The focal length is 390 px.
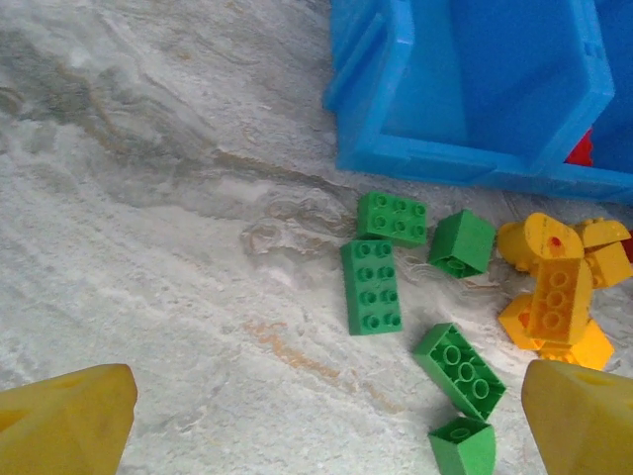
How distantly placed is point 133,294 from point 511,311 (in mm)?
274

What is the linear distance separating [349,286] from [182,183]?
131 millimetres

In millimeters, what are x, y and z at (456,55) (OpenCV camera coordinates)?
(128, -172, 364)

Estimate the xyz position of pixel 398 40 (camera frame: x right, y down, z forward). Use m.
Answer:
(0.039, -0.102, 0.198)

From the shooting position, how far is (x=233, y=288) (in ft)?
0.820

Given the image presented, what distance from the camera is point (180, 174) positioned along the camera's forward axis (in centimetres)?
25.5

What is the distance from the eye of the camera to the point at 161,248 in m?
0.241

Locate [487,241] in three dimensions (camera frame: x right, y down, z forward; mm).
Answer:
(124, 3, 290)

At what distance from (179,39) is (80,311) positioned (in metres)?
0.198

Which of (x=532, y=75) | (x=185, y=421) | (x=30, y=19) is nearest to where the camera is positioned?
(x=185, y=421)

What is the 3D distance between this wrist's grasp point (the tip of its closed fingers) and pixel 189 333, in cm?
16.5

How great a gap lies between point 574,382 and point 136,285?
22.3 centimetres

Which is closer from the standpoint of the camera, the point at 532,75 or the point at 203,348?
the point at 203,348

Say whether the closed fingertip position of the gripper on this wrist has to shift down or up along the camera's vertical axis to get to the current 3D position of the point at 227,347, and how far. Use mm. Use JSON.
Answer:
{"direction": "down", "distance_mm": 33}

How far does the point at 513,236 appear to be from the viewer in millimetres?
317

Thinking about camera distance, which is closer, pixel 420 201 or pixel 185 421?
pixel 185 421

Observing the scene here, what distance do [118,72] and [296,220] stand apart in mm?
155

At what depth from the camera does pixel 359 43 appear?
0.229m

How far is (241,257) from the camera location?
256mm

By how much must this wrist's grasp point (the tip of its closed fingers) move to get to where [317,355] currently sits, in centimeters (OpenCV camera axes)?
(-0.4, 4.3, 16.5)

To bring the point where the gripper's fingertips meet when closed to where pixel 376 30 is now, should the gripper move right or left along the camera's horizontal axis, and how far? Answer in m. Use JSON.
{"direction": "right", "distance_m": 0.029}

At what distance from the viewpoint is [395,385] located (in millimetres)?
272

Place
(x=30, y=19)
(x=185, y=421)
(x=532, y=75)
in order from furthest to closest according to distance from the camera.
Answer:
1. (x=532, y=75)
2. (x=30, y=19)
3. (x=185, y=421)

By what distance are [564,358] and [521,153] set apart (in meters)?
0.162

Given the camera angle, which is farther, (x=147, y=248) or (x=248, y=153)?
(x=248, y=153)

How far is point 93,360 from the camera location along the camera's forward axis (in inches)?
8.45

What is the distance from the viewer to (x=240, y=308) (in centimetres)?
24.9
